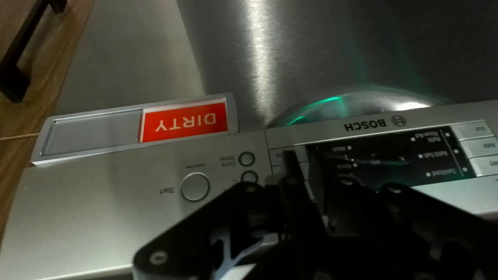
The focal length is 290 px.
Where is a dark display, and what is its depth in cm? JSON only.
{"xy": [381, 156], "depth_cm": 22.1}
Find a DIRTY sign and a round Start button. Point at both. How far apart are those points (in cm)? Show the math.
DIRTY sign: pixel (184, 121), depth ~ 25.8 cm
Round Start button: pixel (196, 187), depth ~ 21.4 cm
Difference across the image ~ 5.6 cm
Depth difference = 25.8 - 21.4 = 4.4 cm
Total distance = sqrt(difference across the image**2 + depth difference**2) = sqrt(5.6**2 + 4.4**2) = 7.1 cm
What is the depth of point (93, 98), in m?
0.286
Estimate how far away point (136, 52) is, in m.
0.328
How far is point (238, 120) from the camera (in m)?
0.261
